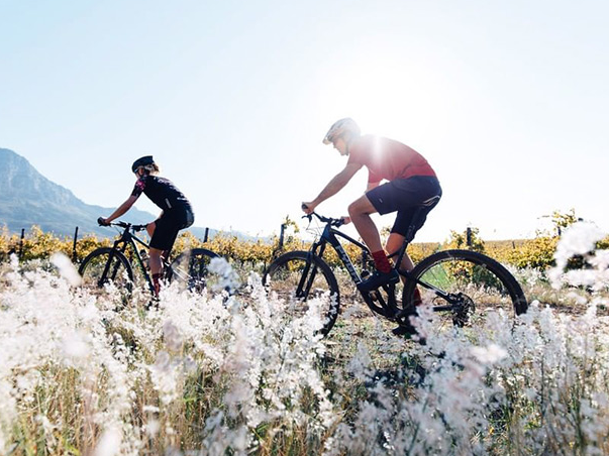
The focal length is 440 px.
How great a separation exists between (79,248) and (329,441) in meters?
18.9

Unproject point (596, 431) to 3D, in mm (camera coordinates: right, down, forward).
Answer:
(933, 651, 1444)

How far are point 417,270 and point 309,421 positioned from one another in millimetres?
2546

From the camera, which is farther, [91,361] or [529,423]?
[529,423]

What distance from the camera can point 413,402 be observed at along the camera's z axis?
2096 millimetres

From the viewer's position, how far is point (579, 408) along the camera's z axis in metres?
1.58

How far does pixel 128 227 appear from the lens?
6.38 m

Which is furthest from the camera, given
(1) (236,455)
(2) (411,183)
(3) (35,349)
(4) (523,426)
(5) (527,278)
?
(5) (527,278)

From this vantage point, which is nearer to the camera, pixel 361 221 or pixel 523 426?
pixel 523 426

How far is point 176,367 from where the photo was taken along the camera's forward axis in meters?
1.69

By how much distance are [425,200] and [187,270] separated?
127 inches

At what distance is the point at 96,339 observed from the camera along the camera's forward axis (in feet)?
6.04

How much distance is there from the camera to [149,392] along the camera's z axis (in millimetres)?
2093

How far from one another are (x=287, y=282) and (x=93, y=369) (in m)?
6.08

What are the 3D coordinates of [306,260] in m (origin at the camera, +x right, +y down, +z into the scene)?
(0.02, 0.36, 4.79)

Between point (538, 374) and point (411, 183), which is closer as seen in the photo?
point (538, 374)

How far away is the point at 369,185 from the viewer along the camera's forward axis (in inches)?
189

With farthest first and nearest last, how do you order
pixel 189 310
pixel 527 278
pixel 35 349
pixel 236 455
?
pixel 527 278, pixel 189 310, pixel 35 349, pixel 236 455

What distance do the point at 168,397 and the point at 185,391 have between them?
0.95 m

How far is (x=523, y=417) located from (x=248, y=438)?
151 cm

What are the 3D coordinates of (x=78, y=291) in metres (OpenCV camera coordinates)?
(-1.86, 0.52, 3.51)

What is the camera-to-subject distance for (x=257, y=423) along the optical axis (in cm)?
150

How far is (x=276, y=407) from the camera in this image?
1765 mm
